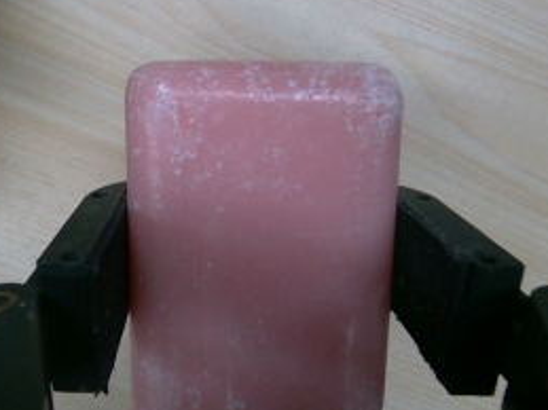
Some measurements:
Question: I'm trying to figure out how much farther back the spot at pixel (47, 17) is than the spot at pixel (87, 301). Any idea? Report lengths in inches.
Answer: Roughly 3.2 in

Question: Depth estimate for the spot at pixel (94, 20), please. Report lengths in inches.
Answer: Roughly 5.9 in

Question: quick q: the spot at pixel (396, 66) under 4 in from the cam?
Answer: No

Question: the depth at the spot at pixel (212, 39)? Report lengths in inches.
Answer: Roughly 6.1 in

